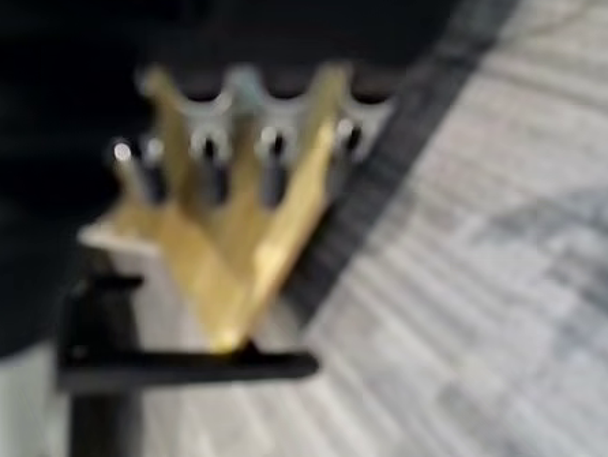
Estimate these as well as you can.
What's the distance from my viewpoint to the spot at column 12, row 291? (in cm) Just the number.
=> 7.1
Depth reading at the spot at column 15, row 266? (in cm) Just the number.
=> 6.9
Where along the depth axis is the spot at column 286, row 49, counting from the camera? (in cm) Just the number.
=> 8.0
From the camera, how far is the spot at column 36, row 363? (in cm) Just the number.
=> 8.6
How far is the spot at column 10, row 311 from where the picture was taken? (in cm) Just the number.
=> 7.3
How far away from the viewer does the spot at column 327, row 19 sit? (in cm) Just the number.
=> 7.7
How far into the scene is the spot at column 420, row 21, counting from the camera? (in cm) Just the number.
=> 8.3
